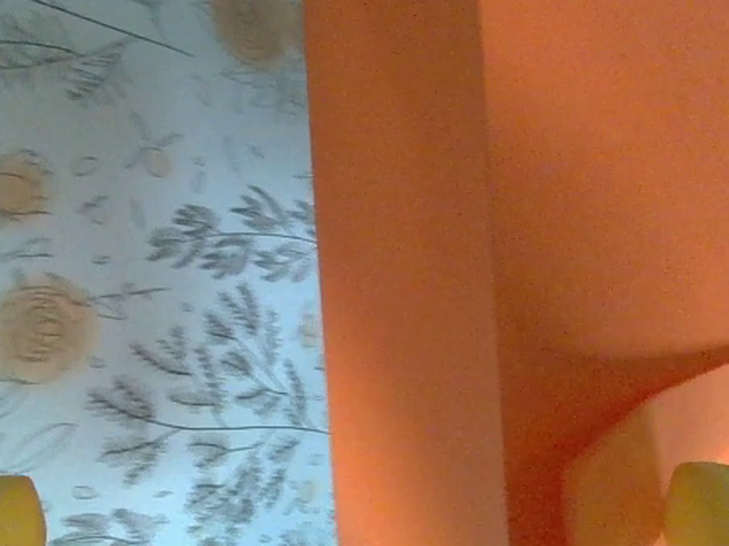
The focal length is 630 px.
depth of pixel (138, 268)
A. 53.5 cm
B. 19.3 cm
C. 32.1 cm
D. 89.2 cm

B

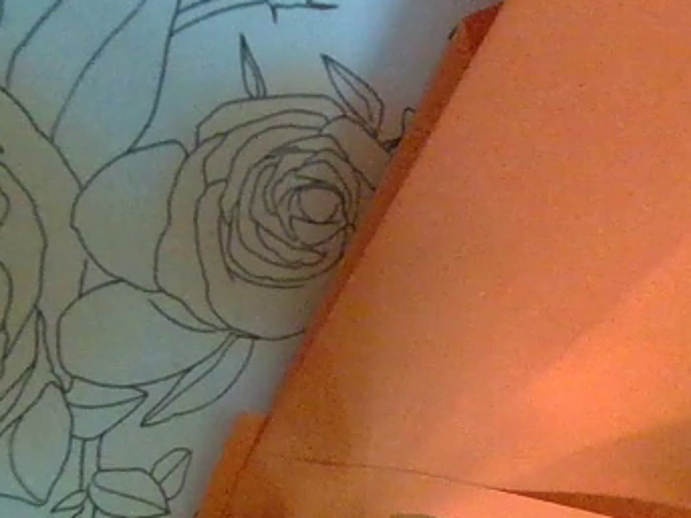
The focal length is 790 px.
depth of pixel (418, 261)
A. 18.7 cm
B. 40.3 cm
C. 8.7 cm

C

